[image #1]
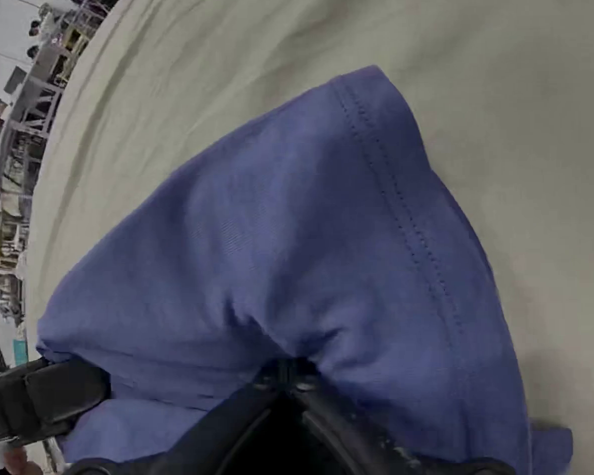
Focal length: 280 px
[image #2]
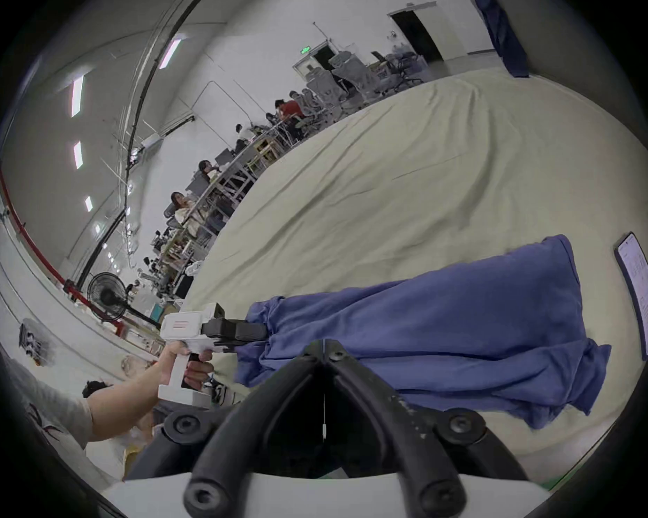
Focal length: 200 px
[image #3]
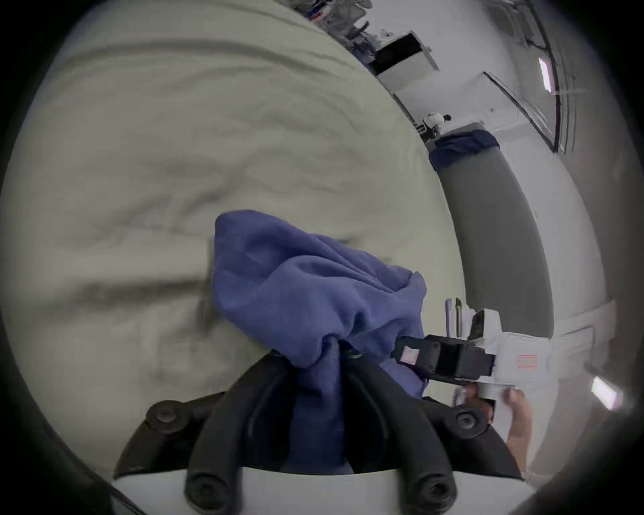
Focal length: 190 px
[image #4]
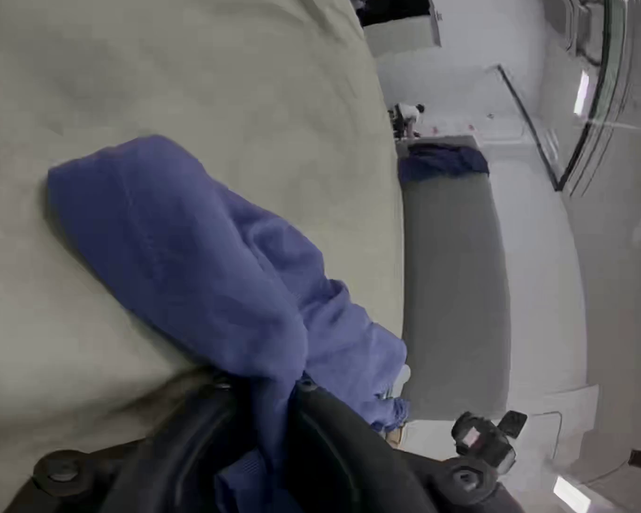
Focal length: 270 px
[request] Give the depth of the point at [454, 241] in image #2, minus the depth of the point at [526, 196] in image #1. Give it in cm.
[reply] 15.7cm.
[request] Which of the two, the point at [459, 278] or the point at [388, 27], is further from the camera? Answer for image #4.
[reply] The point at [388, 27].
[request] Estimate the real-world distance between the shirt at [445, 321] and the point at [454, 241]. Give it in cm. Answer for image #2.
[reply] 14.9cm.
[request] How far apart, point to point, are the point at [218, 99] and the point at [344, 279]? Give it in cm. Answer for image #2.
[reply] 935.5cm.
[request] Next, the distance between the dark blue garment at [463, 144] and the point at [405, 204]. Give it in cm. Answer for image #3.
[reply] 109.6cm.
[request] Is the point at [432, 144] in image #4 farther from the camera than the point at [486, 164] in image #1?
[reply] Yes.
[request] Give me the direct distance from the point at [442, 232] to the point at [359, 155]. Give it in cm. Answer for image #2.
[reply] 42.5cm.
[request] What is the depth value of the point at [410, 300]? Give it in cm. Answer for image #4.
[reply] 113.8cm.
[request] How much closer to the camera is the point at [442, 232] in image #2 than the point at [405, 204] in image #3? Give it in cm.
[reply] 10.7cm.
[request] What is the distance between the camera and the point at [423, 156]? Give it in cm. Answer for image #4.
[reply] 129.2cm.
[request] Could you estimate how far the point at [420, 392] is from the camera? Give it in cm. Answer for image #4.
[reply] 96.7cm.
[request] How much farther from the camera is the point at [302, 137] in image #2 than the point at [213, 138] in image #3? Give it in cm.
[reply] 431.9cm.
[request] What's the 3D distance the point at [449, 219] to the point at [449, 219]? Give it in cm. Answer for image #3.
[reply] 3.0cm.
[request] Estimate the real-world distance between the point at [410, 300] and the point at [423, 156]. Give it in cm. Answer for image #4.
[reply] 73.5cm.
